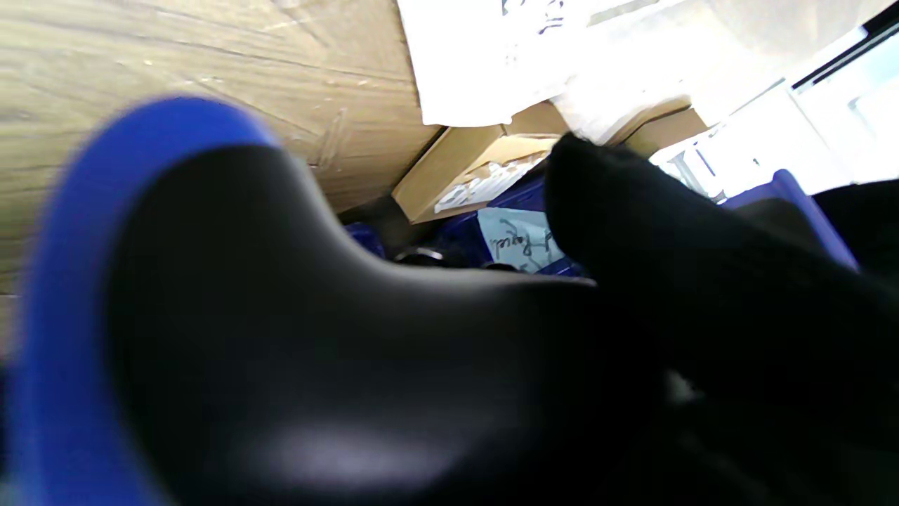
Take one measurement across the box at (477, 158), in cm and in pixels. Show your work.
Real span ≈ 14.2 cm
Edges: (405, 214), (548, 103)
Apparent span = √((548 − 405)² + (214 − 103)²) = 181 px
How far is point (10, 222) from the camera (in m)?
0.146
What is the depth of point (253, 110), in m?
0.157
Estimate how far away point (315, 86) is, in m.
0.163
